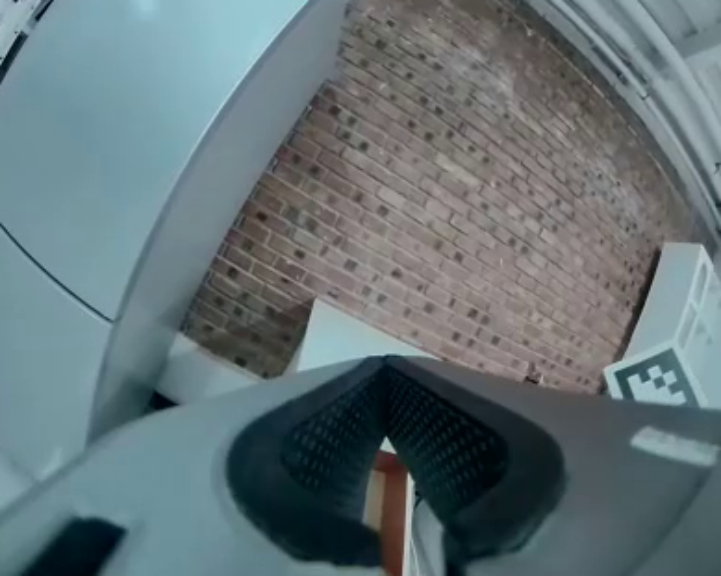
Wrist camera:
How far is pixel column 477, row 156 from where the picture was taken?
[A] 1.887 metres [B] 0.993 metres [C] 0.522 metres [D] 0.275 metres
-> B
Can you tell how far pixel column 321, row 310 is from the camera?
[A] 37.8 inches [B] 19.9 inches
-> A
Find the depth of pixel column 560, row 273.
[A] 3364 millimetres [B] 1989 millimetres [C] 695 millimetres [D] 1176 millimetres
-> D
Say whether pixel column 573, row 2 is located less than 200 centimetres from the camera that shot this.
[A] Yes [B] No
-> A
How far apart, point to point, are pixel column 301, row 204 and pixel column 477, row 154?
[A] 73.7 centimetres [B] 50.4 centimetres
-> A
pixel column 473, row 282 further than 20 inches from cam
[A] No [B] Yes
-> B
